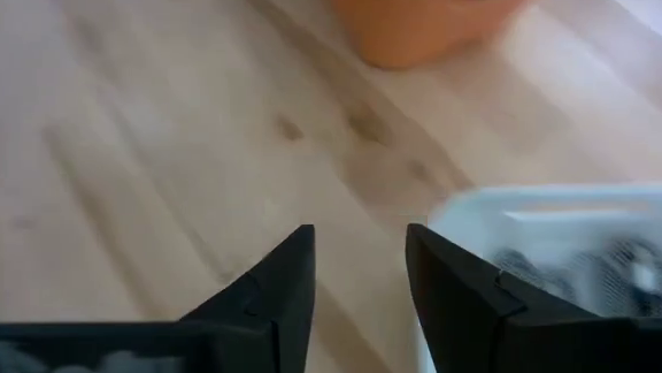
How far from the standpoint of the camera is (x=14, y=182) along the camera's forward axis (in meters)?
0.229

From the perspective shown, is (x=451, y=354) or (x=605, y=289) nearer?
(x=451, y=354)

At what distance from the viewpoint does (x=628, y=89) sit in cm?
22.4

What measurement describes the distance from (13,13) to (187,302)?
0.250 m

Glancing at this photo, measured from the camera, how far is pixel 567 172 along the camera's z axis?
0.211 meters

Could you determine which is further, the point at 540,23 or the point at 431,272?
the point at 540,23

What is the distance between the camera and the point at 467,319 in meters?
0.075

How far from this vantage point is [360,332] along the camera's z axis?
0.193m

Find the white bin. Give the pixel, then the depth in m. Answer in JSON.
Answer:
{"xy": [566, 263], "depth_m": 0.184}

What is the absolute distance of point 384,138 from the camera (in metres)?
0.224

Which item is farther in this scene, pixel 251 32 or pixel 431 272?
pixel 251 32

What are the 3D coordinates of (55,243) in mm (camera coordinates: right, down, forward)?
(-159, 33, 216)

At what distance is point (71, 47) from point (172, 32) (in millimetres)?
71

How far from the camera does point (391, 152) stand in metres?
0.221

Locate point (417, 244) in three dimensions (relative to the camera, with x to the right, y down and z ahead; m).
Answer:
(0.024, 0.016, 0.104)

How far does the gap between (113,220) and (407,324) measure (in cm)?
17.6

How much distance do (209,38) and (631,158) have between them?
27.2 centimetres

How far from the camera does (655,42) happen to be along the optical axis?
9.15 inches
